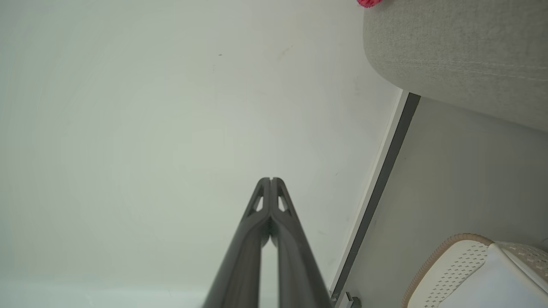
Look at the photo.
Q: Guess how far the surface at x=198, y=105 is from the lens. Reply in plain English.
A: About 0.599 m.
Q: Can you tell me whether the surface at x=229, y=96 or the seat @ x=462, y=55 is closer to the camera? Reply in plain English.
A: The seat @ x=462, y=55 is closer.
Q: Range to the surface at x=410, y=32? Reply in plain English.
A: 0.217 m or so.
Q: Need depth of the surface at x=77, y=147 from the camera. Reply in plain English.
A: 0.638 m from the camera.
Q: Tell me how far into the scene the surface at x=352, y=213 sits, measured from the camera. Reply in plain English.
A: 0.827 m, roughly.
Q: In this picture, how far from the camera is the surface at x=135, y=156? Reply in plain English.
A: It's roughly 0.664 m from the lens.
